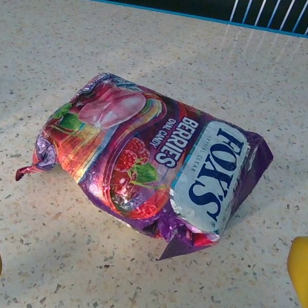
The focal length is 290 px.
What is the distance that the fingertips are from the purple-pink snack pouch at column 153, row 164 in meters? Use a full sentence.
The gap between the jaw tips and the purple-pink snack pouch at column 153, row 164 is about 0.064 meters.
